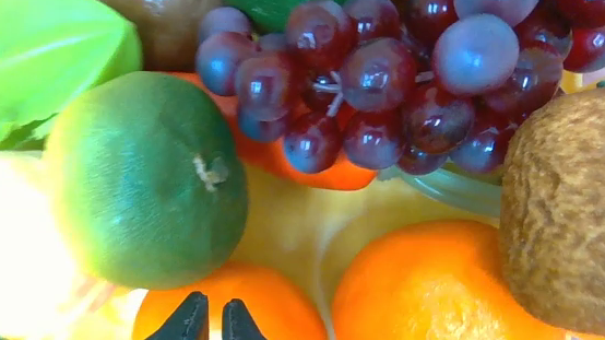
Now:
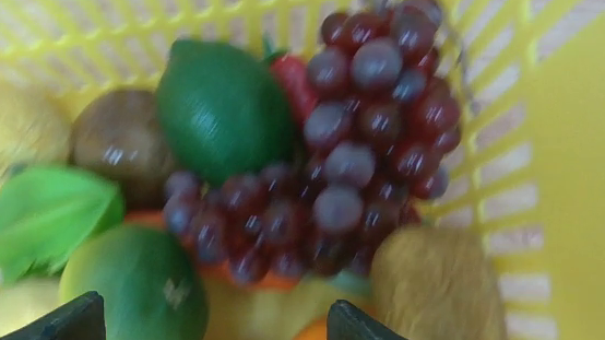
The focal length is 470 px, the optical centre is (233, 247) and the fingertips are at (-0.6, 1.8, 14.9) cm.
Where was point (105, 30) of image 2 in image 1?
out of view
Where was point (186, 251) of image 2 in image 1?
[224, 117]
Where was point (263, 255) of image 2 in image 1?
[338, 129]
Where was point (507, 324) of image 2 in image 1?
out of view
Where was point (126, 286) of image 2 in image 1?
[138, 152]
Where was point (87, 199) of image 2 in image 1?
[92, 33]
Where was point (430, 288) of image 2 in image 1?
out of view
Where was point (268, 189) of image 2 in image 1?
[356, 28]
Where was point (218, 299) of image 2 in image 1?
[257, 195]
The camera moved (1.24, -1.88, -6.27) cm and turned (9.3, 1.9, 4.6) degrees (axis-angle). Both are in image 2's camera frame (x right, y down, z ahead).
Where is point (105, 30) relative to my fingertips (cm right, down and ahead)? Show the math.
In image 1: out of view, so can't triangulate
Depth ≈ 22.5 cm
Right of the camera = (x - centre x) · depth / focal length = (105 - 233) · 22.5 / 470 = -6.1 cm
Down from the camera = (y - centre y) · depth / focal length = (30 - 247) · 22.5 / 470 = -10.4 cm
Offset = (right, down, depth) - fingertips = (-6.1, -10.4, 22.5) - (-0.6, 1.8, 14.9) = (-5.5, -12.2, 7.6) cm
Is that point where the fingertips would close? no
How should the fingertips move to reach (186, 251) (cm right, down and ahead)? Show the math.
In image 1: (224, 117)
Lens distortion: small
Without the rotation = (224, 117) rotated by (-9.3, -1.9, -4.6) degrees = (202, 198)
Disparity in y = 198 - 251 = -53 px
Pixels from centre = 198 - 247 = -49 px
Depth = (focal length · move down - pixels from centre · move ahead) / disparity = (470 · (-1.88) - (-49) · (-6.27)) / (-53) = (-883.6 - 307.23) / (-53) = -1190.83 / (-53) = 22.5 cm
Right of the camera = (x - centre x) · depth / focal length = (186 - 233) · 22.5 / 470 = -2.2 cm
Down from the camera = (y - centre y) · depth / focal length = (251 - 247) · 22.5 / 470 = 0.2 cm
Offset = (right, down, depth) - fingertips = (-2.2, 0.2, 22.5) - (-0.6, 1.8, 14.9) = (-1.6, -1.6, 7.6) cm
Is that point where the fingertips would close? no
